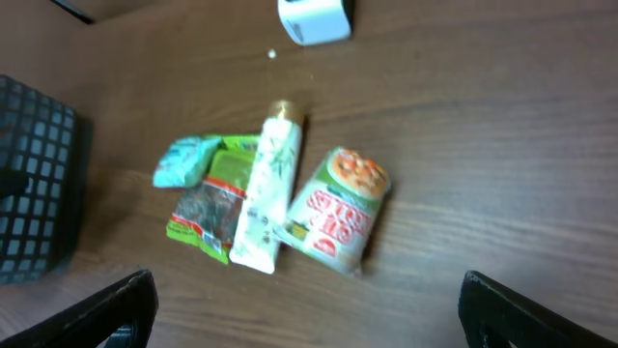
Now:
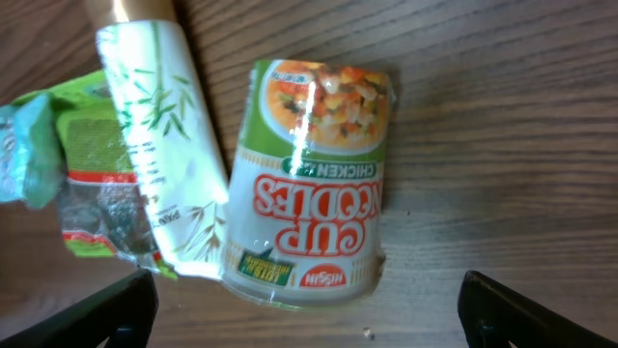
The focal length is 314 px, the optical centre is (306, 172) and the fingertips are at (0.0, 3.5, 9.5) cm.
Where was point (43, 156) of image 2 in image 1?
[202, 164]
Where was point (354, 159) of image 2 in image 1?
[359, 198]
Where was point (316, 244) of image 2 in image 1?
[328, 228]
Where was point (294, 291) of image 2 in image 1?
[308, 246]
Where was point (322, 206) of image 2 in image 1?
[337, 211]
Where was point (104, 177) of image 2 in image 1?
[225, 186]
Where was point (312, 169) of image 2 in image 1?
[340, 194]
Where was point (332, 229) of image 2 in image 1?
[338, 224]
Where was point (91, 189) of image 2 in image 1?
[214, 190]
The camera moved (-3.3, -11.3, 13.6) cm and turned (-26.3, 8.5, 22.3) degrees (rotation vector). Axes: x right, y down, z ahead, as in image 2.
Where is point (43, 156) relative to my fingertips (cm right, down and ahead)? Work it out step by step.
In image 1: (202, 164)
Lens distortion: small
With the camera's turn undone = (202, 164) rotated by (26.3, -8.5, -22.3) degrees = (109, 65)
Parallax in y = 65 - 156 = -91 px
Pixels from centre = 65 - 172 = -107 px
Depth = (focal length * move down - pixels from centre * move ahead) / parallax = (314 * (-11.3) - (-107) * 13.6) / (-91) = (-3548.2 - (-1455.2)) / (-91) = -2093 / (-91) = 23.0 cm
Right of the camera ≈ -19.5 cm
Down from the camera ≈ -1.2 cm
Offset = (right, down, depth) - fingertips = (-19.5, -1.2, 23.0) - (0.0, 3.5, 9.5) = (-19.5, -4.7, 13.5) cm
Between the fingers? no
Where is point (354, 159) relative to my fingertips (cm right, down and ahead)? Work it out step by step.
In image 1: (359, 198)
Lens distortion: small
With the camera's turn undone = (359, 198) rotated by (26.3, -8.5, -22.3) degrees = (291, 37)
Parallax in y = 37 - 159 = -122 px
Pixels from centre = 37 - 172 = -135 px
Depth = (focal length * move down - pixels from centre * move ahead) / parallax = (314 * (-11.3) - (-135) * 13.6) / (-122) = (-3548.2 - (-1836)) / (-122) = -1712.2 / (-122) = 14.0 cm
Right of the camera = (x - centre x) * depth / focal length = (354 - 306) * 14.0 / 314 = 2.1 cm
Down from the camera = (y - centre y) * depth / focal length = (159 - 172) * 14.0 / 314 = -0.6 cm
Offset = (right, down, depth) - fingertips = (2.1, -0.6, 14.0) - (0.0, 3.5, 9.5) = (2.1, -4.1, 4.5) cm
Between the fingers? no
